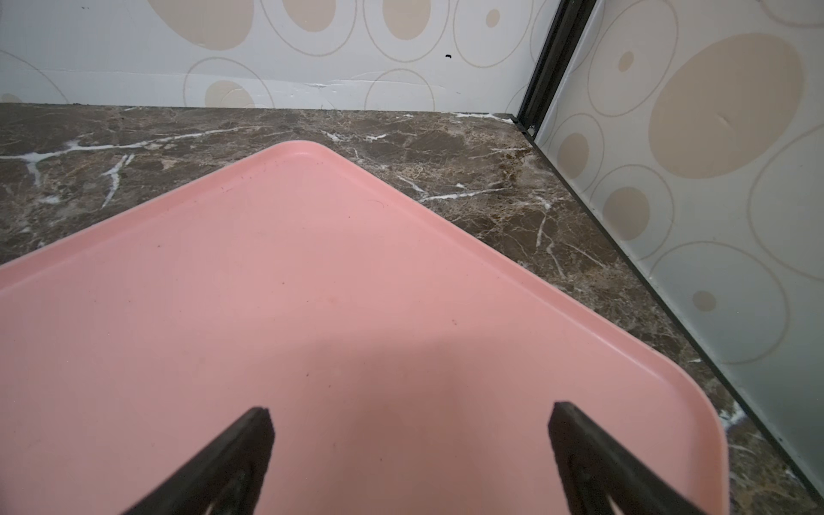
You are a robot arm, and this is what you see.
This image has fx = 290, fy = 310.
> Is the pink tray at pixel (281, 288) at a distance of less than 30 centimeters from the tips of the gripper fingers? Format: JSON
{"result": true}
